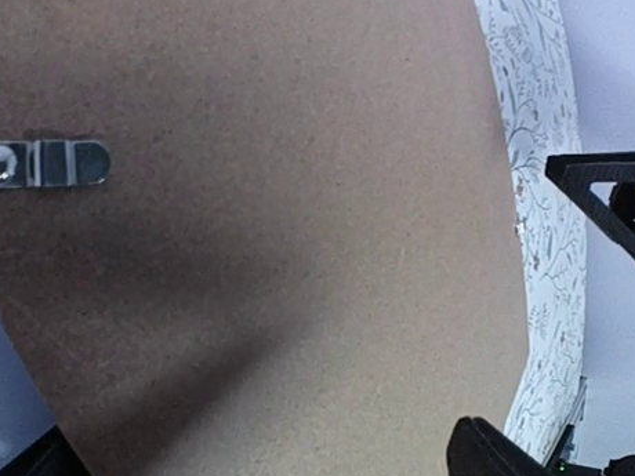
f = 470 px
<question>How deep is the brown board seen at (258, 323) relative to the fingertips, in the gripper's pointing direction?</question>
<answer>about 1.6 inches</answer>
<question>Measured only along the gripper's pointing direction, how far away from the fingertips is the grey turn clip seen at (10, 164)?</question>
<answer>about 0.7 inches</answer>
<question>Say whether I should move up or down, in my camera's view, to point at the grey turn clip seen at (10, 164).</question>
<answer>up</answer>
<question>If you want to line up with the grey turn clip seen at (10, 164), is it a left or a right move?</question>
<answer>left</answer>
